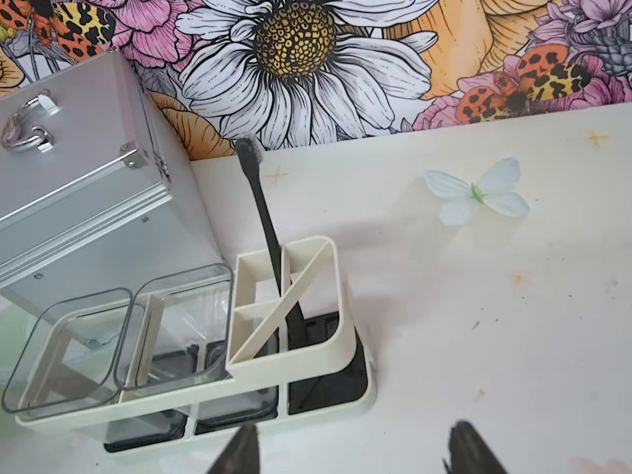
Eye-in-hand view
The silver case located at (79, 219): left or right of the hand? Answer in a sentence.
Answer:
From the hand's current position, the silver case located at (79, 219) is to the left.
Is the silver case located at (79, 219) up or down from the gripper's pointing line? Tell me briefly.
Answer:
Move down.
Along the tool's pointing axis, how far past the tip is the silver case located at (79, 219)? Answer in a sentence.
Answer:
The remaining forward travel before the fingers are even with the silver case located at (79, 219) is 216 millimetres.
